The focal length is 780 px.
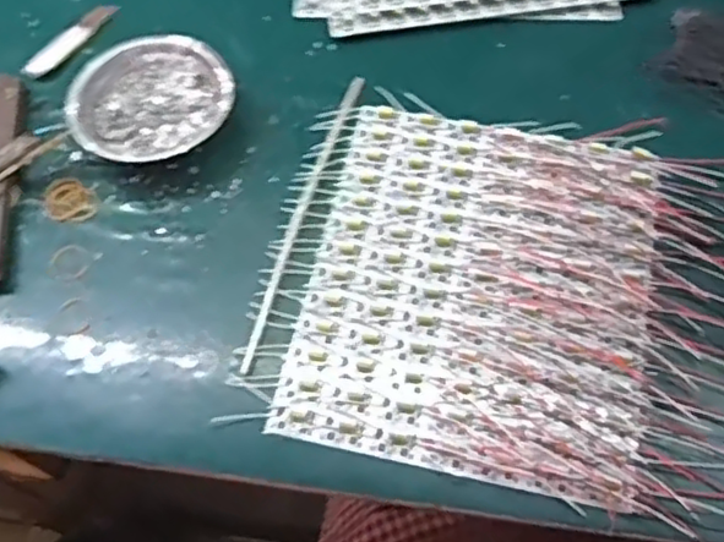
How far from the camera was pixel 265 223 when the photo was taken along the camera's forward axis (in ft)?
2.008

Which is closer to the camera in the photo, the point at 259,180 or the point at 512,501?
the point at 512,501

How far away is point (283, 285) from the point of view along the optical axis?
1.915 feet

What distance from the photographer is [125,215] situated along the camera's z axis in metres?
0.615

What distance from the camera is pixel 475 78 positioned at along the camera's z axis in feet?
2.217

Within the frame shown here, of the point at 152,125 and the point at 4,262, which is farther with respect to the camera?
the point at 152,125

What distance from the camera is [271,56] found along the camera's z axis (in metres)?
0.699

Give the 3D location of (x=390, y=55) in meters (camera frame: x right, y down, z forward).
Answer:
(0.025, -0.188, 0.681)

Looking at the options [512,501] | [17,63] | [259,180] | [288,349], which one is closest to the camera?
[512,501]

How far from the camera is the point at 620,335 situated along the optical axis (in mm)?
553

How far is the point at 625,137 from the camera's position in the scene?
0.645m

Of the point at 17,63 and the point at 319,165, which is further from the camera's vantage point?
the point at 17,63

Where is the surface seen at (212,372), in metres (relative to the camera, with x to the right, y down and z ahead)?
(-0.105, 0.071, 0.544)

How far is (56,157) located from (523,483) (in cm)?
44.9

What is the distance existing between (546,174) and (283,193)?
21.1cm

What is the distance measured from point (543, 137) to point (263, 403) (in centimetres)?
31.0

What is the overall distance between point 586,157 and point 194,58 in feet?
1.101

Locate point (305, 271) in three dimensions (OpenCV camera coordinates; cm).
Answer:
(-4.3, 0.0, 58.9)

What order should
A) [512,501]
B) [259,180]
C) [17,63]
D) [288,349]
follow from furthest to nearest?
[17,63], [259,180], [288,349], [512,501]

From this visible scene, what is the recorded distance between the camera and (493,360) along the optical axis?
1.799 feet

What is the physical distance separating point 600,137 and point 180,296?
0.365 meters

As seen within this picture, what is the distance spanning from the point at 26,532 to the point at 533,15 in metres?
0.924

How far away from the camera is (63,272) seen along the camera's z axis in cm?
59.3
